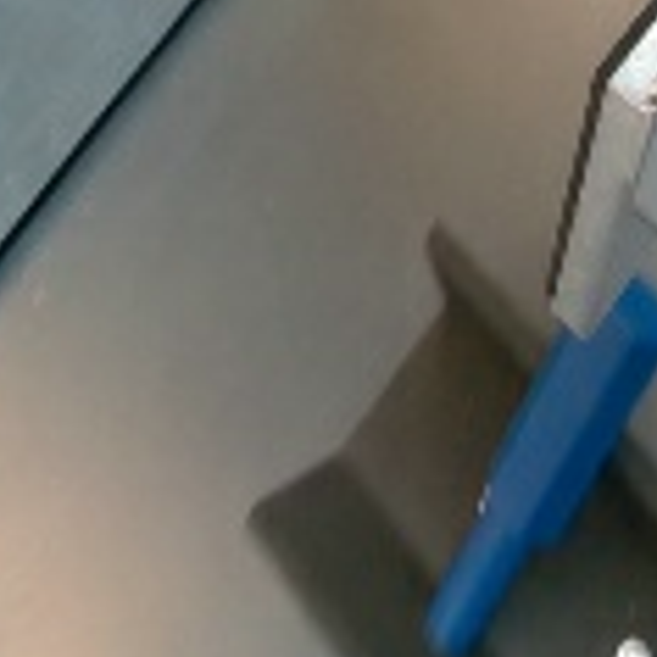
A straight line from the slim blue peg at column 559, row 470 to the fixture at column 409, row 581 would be 7 centimeters long.
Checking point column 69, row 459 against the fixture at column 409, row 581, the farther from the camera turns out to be point column 69, row 459.
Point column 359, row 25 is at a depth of 33 centimeters.
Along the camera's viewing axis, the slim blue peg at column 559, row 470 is 21 centimeters out.
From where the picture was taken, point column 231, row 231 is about 33 centimeters away.
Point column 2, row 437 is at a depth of 34 centimeters.
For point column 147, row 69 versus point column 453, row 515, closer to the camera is point column 453, row 515.
